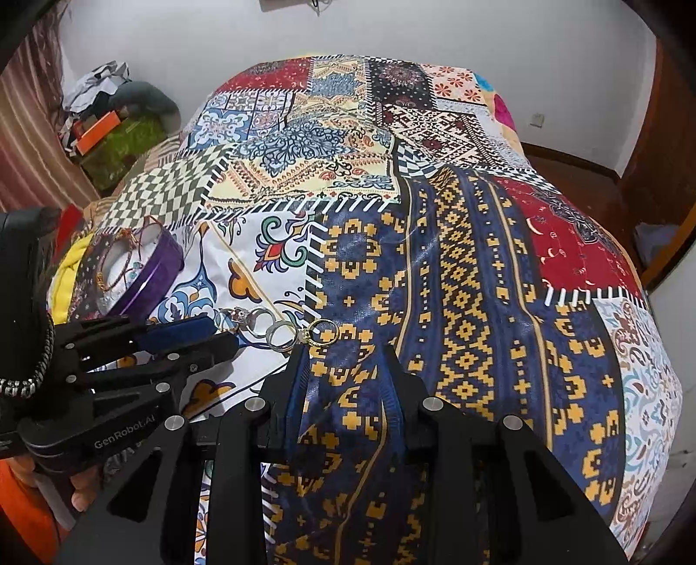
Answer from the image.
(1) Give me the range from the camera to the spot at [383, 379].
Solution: Roughly 0.098 metres.
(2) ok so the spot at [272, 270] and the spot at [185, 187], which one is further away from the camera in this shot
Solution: The spot at [185, 187].
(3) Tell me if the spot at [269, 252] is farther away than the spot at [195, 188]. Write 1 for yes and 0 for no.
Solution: 0
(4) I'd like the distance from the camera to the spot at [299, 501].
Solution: Roughly 0.102 metres.
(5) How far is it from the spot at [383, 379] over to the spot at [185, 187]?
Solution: Roughly 0.262 metres.
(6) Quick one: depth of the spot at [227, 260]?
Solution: Roughly 0.193 metres.
